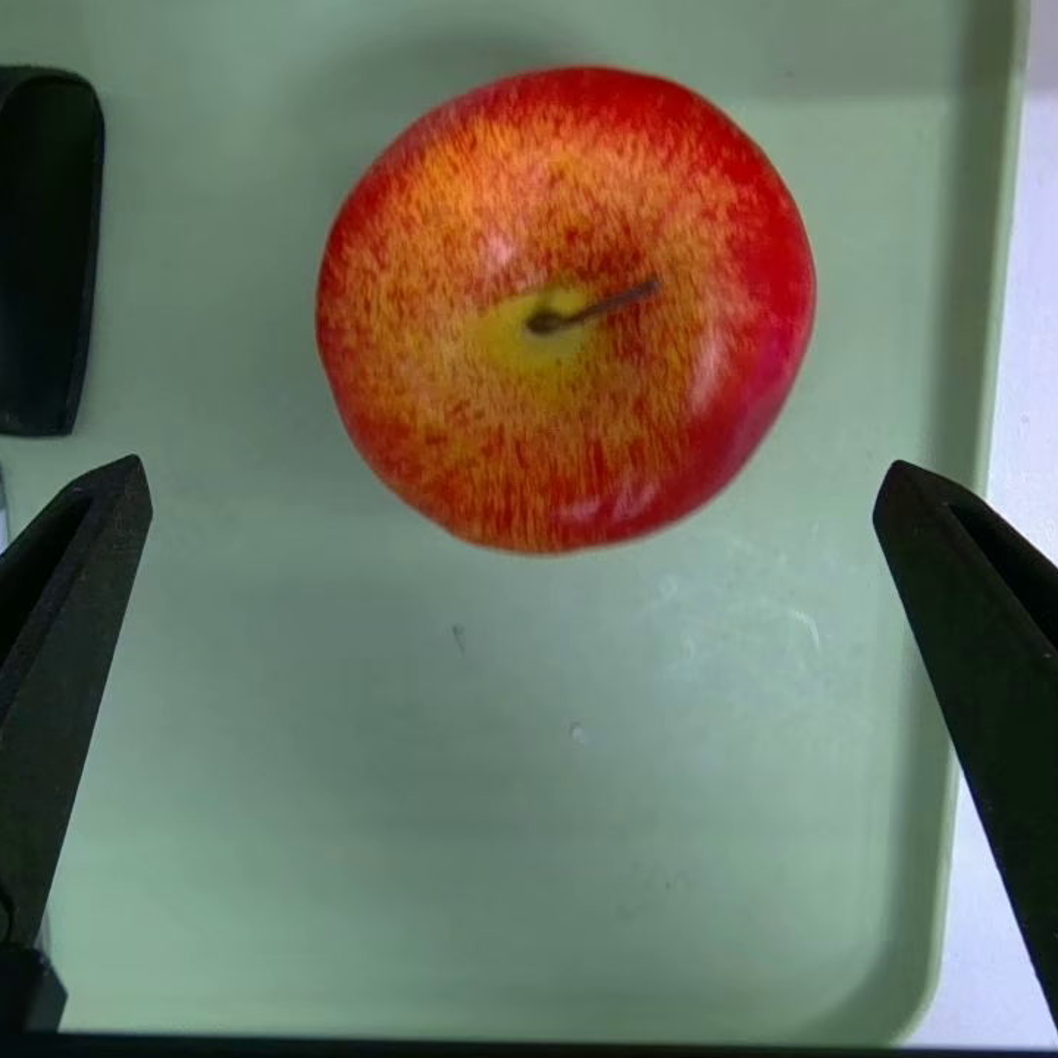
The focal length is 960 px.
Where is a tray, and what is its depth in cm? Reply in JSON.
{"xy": [513, 798], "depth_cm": 22.4}
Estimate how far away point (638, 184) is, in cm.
12.8
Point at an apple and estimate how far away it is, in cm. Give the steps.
Pixel: (566, 299)
Edge pixels: (332, 387), (805, 230)
Size in pixels = √((805 − 332)² + (387 − 230)²) = 498 px
Physical size ≈ 7.1 cm
Distance = focal length × physical size / size in pixels = 960 × 7.1 / 498 = 13.7 cm
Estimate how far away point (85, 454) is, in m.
0.211
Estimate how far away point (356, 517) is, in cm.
21.1
